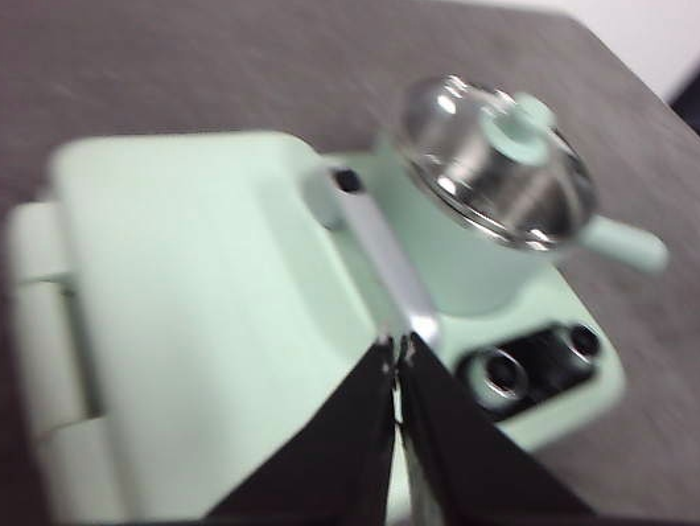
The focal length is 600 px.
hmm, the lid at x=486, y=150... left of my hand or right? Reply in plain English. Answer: The lateral correction needed for the lid at x=486, y=150 is to the right.
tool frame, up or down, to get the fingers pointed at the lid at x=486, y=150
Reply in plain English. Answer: In the gripper's frame, the vertical direction toward the lid at x=486, y=150 is down.
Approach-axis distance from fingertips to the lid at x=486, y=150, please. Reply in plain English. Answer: Along the tool axis, the lid at x=486, y=150 sits beyond the tool tip by 28.2cm.
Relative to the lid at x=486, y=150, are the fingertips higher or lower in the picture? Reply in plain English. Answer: The fingertips are lower in the picture.
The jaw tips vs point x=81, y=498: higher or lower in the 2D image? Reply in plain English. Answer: The jaw tips are higher in the 2D image.
